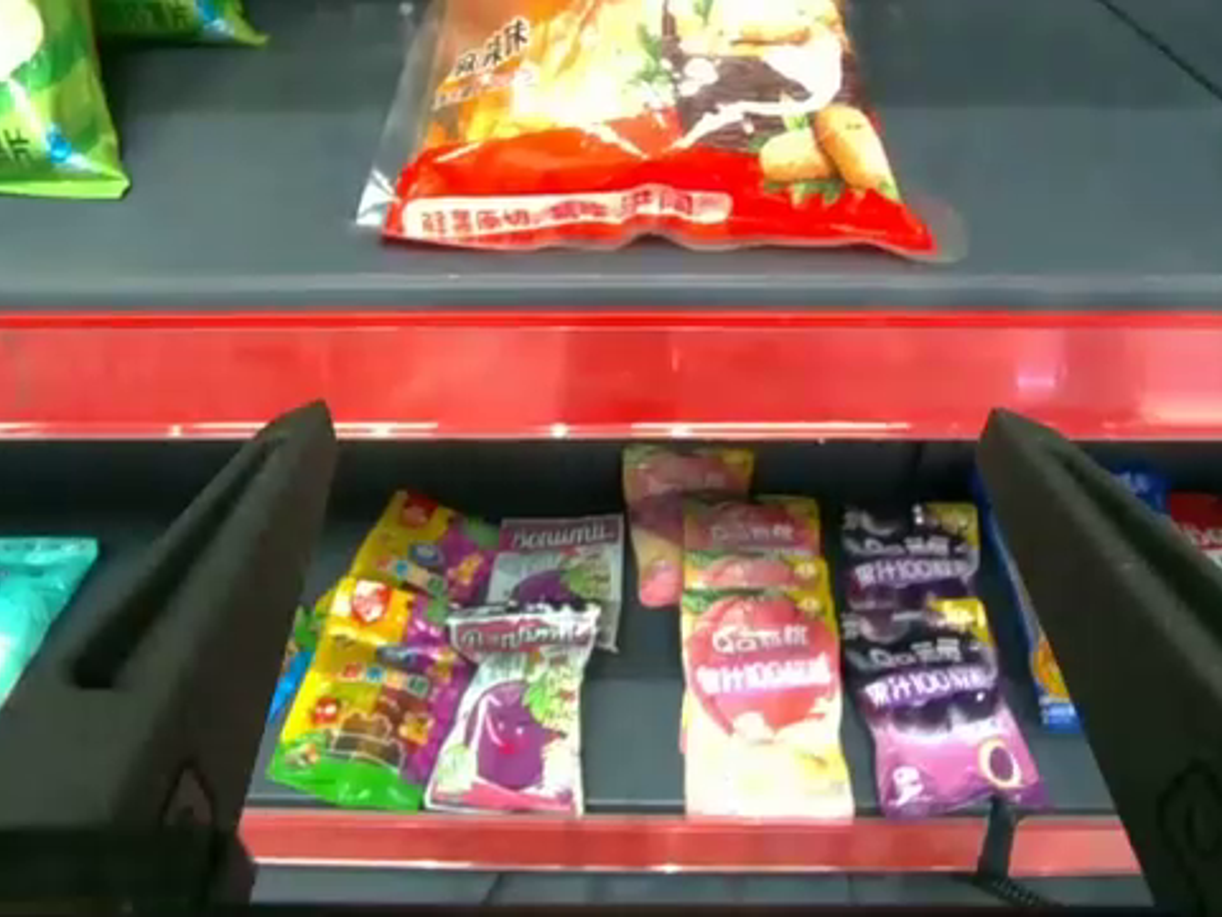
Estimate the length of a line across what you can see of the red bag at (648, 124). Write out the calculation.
Physical size ≈ 15.2 cm
Opposite edges: (410, 119), (878, 129)
Size in the image = √((878 - 410)² + (129 - 119)²) = 468 px
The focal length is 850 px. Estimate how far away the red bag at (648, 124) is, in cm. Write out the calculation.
Depth = focal length × physical size / size in the image = 850 × 15.2 / 468 = 27.6 cm
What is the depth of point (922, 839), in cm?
56.0
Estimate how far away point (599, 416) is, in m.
0.262
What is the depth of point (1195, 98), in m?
0.358
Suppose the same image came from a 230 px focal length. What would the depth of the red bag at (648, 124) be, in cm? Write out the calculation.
Depth = focal length × physical size / size in the image = 230 × 15.2 / 468 = 7.5 cm
